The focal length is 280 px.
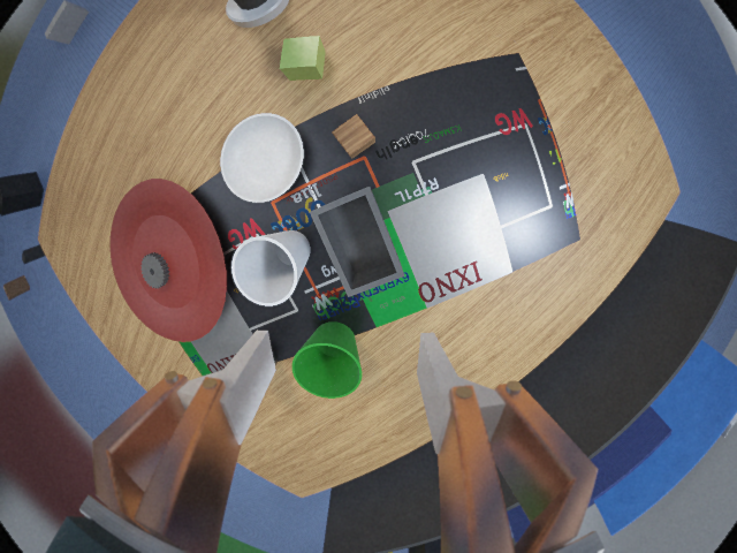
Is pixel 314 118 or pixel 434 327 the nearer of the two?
pixel 314 118

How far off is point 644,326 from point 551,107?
16.49 inches

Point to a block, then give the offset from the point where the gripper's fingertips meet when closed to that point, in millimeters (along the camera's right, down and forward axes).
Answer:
(354,136), offset (-6, -178, 160)

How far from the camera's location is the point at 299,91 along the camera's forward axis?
27.6cm

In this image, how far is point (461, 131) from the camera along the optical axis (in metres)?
0.287

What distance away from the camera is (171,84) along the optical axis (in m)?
0.261

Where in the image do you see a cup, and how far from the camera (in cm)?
[270,266], 31.3 cm

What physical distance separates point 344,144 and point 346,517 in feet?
2.629

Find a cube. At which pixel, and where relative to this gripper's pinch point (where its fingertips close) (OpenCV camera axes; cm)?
(303,58), offset (-6.1, -26.8, 12.4)

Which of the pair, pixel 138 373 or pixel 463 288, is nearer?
pixel 463 288

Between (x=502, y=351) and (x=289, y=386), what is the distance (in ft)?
1.129

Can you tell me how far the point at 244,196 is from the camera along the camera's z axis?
295 mm

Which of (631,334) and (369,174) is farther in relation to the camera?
(631,334)

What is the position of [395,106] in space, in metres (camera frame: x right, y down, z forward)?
(0.032, -0.200, 0.281)

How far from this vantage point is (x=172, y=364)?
41.4 centimetres

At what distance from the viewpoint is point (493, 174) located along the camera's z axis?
30.2cm

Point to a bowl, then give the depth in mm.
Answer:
(261, 158), 299 mm

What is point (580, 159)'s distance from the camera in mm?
285

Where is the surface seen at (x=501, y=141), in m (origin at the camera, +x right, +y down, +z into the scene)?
(0.166, -0.169, 0.288)

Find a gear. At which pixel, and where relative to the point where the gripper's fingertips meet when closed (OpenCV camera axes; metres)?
(154, 270), offset (-0.318, -0.040, 0.230)

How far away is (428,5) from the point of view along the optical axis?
8.99 inches

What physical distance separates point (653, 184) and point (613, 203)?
13.7 centimetres

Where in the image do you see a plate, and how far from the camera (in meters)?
(184,252), 0.339 meters
